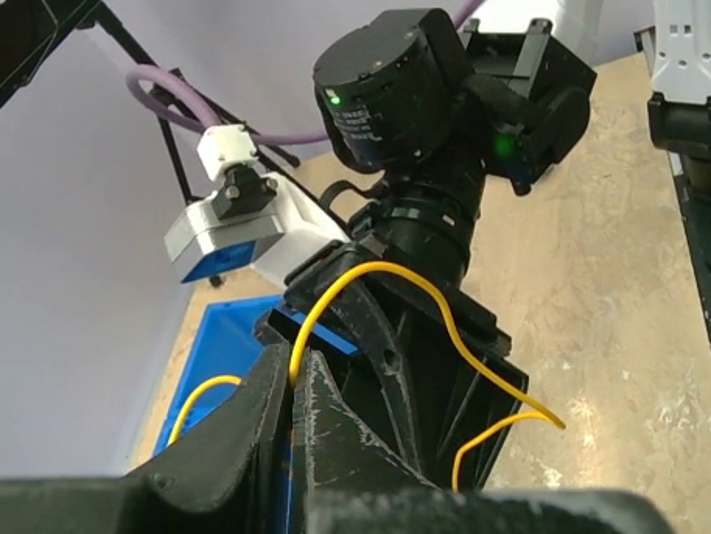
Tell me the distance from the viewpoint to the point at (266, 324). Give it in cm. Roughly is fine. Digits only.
28
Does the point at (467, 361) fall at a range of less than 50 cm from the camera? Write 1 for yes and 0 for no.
1
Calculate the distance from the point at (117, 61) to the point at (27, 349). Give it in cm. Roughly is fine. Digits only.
50
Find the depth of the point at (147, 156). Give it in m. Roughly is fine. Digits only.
1.00
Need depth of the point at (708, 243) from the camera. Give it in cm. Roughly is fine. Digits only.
59
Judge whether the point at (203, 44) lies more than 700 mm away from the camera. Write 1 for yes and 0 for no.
1
